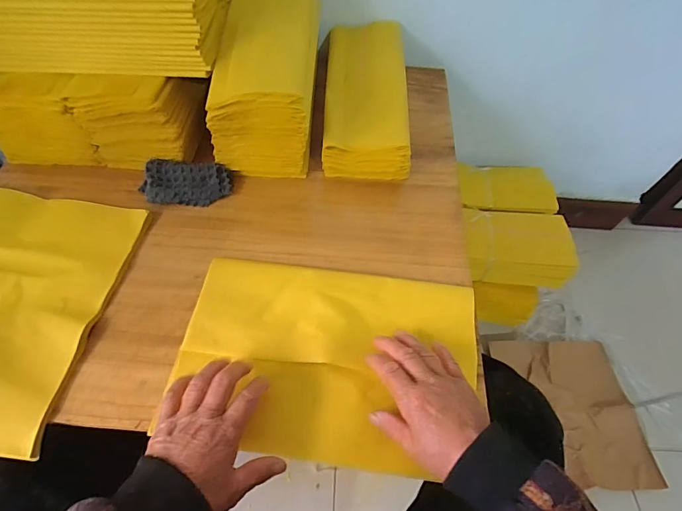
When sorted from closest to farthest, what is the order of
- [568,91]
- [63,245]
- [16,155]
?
[63,245], [16,155], [568,91]

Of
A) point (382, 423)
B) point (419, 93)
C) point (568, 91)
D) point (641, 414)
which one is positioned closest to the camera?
point (382, 423)

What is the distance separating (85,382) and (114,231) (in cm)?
18.8

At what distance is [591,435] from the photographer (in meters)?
0.791

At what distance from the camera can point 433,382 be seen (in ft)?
1.132

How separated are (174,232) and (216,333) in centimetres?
16.7

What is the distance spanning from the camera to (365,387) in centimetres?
39.7

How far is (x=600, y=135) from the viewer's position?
1005 millimetres

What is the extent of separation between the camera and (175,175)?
20.82 inches

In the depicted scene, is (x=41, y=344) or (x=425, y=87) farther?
(x=425, y=87)

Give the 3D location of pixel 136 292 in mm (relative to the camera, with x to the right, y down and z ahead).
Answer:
(-244, 44, 457)

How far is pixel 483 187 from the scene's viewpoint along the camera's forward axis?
84.8 centimetres

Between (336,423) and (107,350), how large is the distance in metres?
0.260

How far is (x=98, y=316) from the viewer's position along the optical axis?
0.434 meters

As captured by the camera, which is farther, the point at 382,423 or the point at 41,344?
the point at 41,344

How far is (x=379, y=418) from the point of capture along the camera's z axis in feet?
1.184

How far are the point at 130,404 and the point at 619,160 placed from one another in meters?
1.162

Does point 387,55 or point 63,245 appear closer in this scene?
point 63,245

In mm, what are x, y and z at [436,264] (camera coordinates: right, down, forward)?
(120, 11, 483)

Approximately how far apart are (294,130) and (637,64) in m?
0.909

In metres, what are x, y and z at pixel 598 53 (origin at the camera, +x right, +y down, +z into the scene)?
(0.644, -0.504, 0.961)

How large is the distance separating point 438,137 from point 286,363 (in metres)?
0.423

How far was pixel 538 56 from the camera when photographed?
105.0 cm
